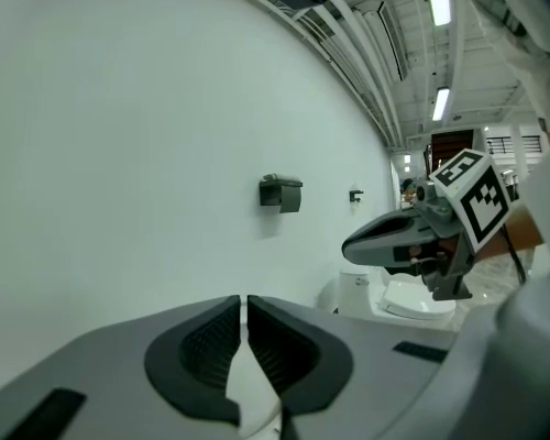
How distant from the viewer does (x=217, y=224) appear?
53.5cm

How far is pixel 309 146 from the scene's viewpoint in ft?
3.175

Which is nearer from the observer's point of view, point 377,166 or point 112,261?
point 112,261

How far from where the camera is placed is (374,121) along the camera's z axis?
2559 mm

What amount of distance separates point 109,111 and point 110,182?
0.210 metres

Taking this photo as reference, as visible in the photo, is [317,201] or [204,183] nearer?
[204,183]

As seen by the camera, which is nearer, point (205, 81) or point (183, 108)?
point (183, 108)

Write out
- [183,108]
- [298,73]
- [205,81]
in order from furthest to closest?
[298,73] → [205,81] → [183,108]

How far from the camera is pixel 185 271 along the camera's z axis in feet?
1.486

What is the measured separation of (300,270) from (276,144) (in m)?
0.666

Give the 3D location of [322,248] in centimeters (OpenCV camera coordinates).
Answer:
(31.5, 18.3, 108.7)

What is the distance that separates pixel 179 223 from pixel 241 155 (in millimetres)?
346

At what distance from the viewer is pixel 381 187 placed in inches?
104.48

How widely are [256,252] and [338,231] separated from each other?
2.689 feet

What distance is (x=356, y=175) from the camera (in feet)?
5.388

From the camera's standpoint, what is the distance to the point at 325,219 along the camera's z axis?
1.102 meters

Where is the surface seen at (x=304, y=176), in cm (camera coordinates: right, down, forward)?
(16.5, -24.0, 91.4)

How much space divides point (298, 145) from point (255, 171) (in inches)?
14.77

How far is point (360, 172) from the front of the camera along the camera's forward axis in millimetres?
1735

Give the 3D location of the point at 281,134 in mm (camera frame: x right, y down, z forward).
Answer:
(40, -422, 774)

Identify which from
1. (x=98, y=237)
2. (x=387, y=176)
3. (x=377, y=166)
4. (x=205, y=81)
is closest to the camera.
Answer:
(x=98, y=237)

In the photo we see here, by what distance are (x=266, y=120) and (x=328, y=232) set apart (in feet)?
2.633

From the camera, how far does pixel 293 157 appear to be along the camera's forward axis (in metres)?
0.841
